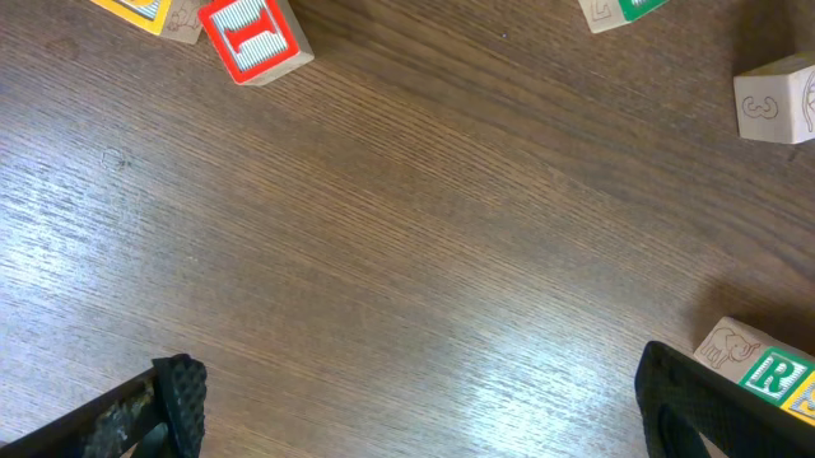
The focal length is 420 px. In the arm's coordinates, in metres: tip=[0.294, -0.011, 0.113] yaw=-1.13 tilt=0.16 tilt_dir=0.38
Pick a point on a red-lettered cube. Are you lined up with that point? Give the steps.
Red-lettered cube: pixel (252, 27)
Spot straight below the gripper: (404, 226)
Offset right in the picture ≈ -0.059 m
Offset up in the picture ≈ 0.089 m
Picture right, in the arm's axes = (cos(yaw), sin(yaw)) = (cos(-1.13), sin(-1.13)) = (0.427, -0.904)
Picture up, in the arm's axes = (-sin(yaw), cos(yaw)) = (0.904, 0.427)
Move = offset right × picture right + offset up × picture up = -0.059 × (0.427, -0.904) + 0.089 × (0.904, 0.427) = (0.055, 0.091) m
Goal = tip + move = (0.294, -0.011) + (0.055, 0.091) = (0.349, 0.080) m
Length of the move = √(0.055² + 0.091²) = 0.106 m
Lined up (within 0.02 m)? 0.106 ≥ 0.02, so no
